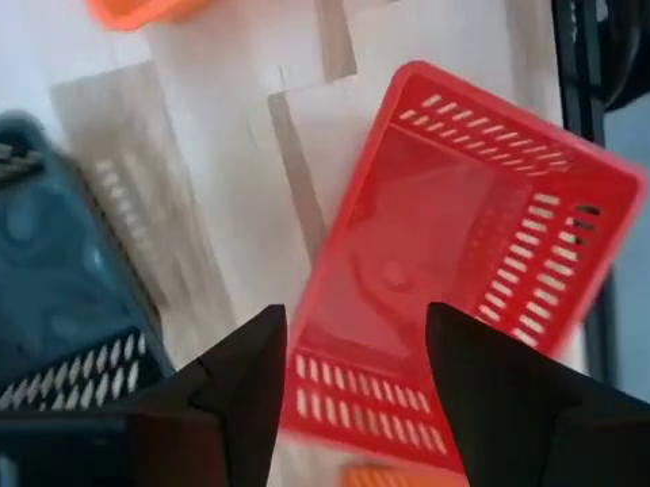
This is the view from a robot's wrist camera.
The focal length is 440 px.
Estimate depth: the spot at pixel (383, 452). 179 mm
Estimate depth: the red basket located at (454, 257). 215 mm
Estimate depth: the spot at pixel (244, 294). 217 mm
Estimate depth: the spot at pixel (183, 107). 193 mm
